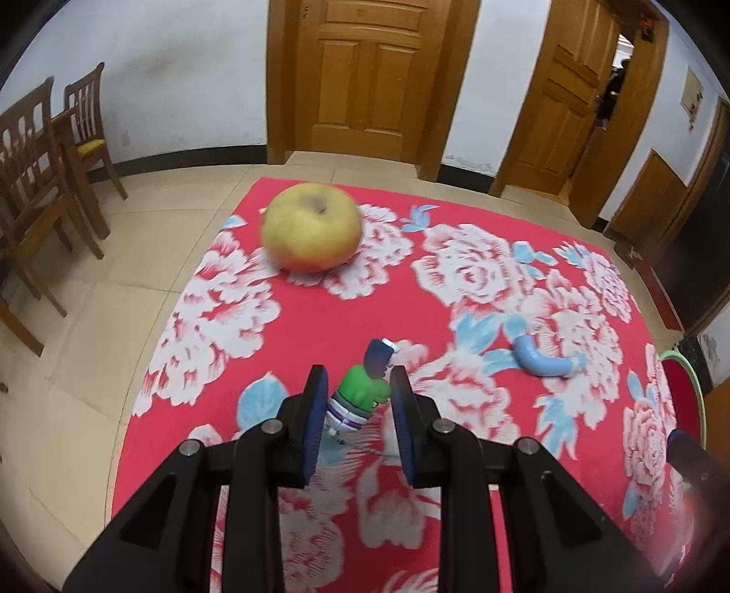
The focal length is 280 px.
For this photo, is the surface at (419, 226) or the surface at (393, 262) closer to the camera? The surface at (393, 262).
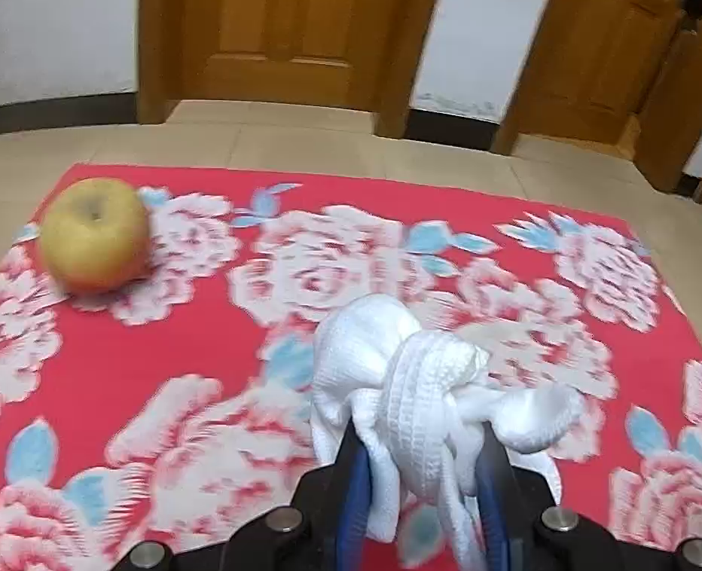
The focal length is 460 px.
For this photo, is the surface at (120, 105) or the surface at (619, 437) closer to the camera? The surface at (619, 437).
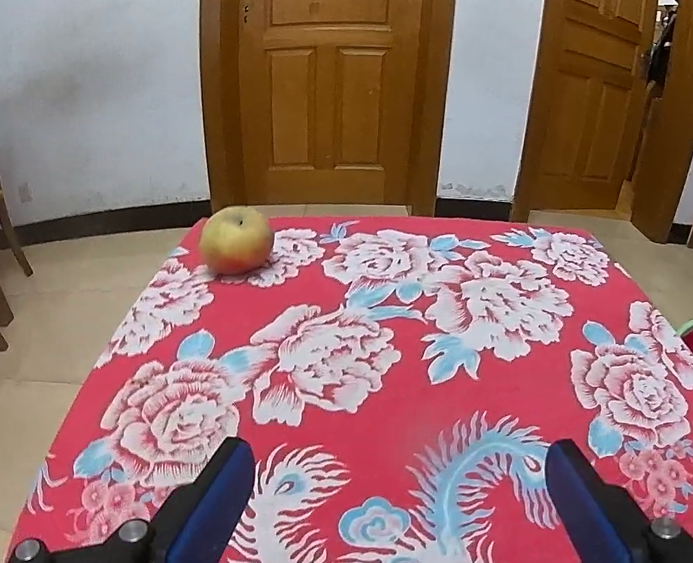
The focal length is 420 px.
For this photo, is the surface at (119, 415) or the surface at (615, 75) closer to the camera? The surface at (119, 415).
